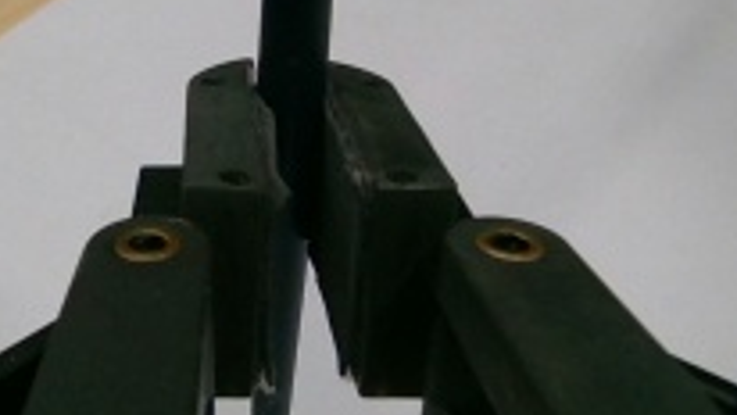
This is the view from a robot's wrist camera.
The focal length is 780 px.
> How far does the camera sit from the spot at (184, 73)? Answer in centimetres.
30.6 cm
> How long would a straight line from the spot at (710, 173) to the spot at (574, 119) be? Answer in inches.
1.7 in
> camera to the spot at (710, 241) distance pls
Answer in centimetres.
24.9 cm
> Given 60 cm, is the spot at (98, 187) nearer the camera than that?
Yes
